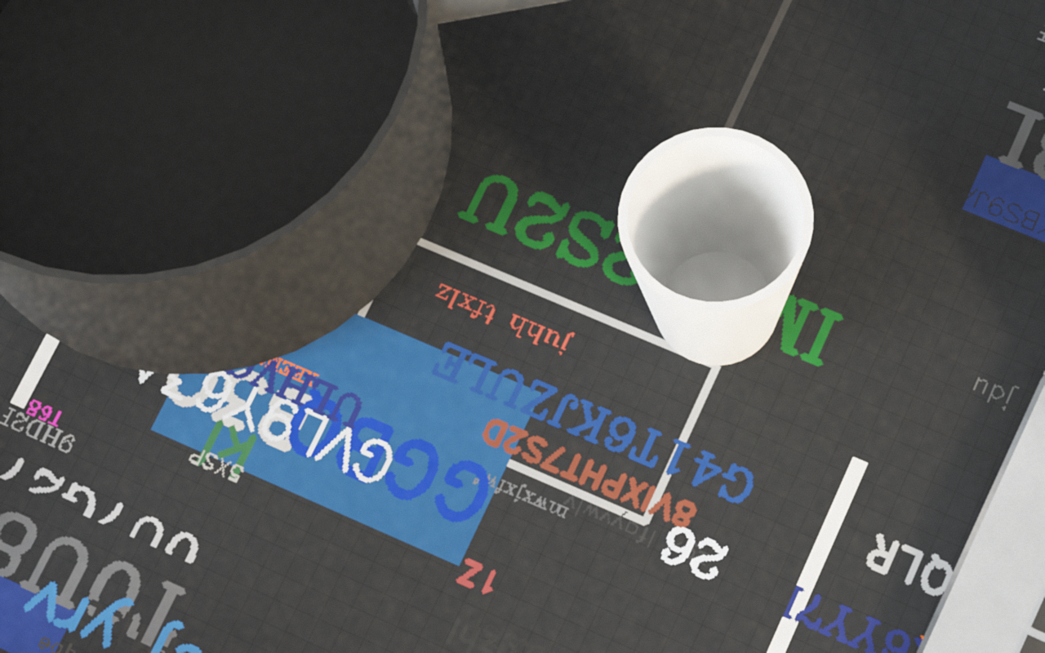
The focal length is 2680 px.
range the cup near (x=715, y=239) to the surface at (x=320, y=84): 16.5 cm
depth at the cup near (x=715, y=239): 97.9 cm
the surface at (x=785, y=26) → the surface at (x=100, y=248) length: 27.3 cm
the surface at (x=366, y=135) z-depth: 101.3 cm
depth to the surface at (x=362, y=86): 101.9 cm
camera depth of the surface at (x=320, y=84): 102.1 cm
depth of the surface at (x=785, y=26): 101.8 cm
